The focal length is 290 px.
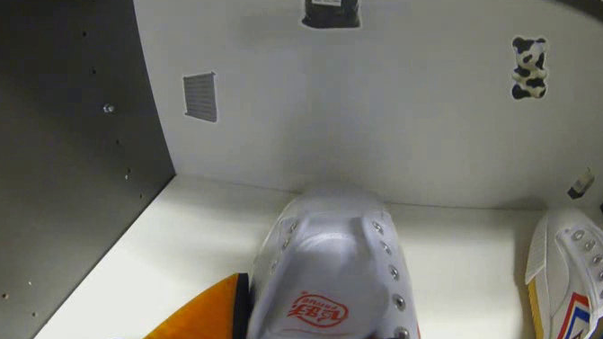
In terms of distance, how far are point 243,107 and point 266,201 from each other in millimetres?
98

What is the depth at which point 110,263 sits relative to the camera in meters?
0.185

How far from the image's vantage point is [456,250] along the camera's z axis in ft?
0.685

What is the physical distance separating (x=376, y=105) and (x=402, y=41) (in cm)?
4.9

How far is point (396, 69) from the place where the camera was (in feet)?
0.517

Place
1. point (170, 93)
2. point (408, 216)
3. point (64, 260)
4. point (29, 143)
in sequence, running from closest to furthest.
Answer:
point (29, 143)
point (64, 260)
point (170, 93)
point (408, 216)

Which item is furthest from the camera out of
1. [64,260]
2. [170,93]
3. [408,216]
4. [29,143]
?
[408,216]

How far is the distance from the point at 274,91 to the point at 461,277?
21.3 centimetres

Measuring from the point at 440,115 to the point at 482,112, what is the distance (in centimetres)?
3.1

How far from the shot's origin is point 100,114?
15.7cm

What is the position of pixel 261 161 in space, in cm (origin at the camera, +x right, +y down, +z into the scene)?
(-3.2, -0.7, 22.8)

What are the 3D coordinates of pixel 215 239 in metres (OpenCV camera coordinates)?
(-0.068, 0.066, 0.219)

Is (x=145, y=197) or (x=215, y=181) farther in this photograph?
(x=215, y=181)

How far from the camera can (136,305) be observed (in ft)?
0.522

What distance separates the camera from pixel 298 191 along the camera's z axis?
0.242m

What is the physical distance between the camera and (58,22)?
99 mm

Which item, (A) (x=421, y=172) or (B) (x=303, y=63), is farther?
(A) (x=421, y=172)

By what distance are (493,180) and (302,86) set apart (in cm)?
17.2

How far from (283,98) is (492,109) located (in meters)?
0.145

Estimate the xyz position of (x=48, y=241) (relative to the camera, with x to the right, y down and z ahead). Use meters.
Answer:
(-0.152, 0.058, 0.121)

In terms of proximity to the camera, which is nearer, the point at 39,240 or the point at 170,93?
the point at 39,240

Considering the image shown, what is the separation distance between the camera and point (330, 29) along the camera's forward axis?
5.85 inches

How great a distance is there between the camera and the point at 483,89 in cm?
15.1
